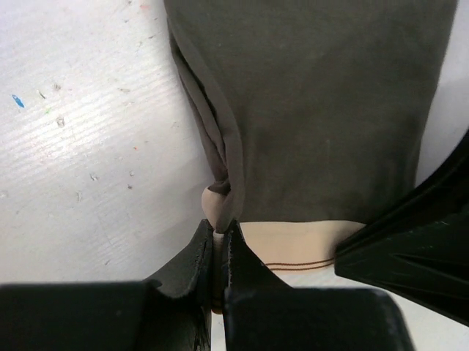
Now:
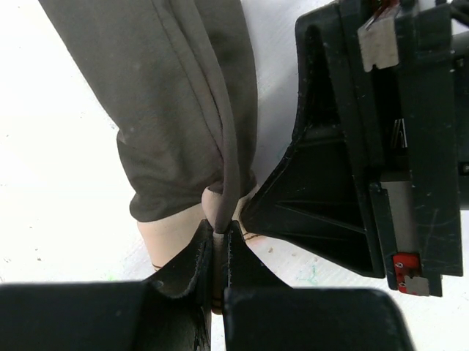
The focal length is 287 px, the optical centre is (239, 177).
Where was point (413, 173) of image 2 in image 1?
moved
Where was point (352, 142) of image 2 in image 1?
moved
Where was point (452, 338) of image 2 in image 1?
out of view
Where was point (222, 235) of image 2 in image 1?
on the gripper
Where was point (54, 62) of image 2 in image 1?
out of view
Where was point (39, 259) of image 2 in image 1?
[131, 186]
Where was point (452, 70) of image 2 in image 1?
moved
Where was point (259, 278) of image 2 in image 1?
on the gripper
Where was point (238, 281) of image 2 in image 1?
on the gripper
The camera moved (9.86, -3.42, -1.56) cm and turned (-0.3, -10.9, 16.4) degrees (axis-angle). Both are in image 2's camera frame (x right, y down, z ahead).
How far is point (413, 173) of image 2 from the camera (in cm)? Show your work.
In image 1: it moved, so can't triangulate
Depth ~ 7.5 cm
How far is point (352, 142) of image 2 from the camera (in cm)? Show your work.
In image 1: it moved, so can't triangulate
Depth ~ 8.3 cm
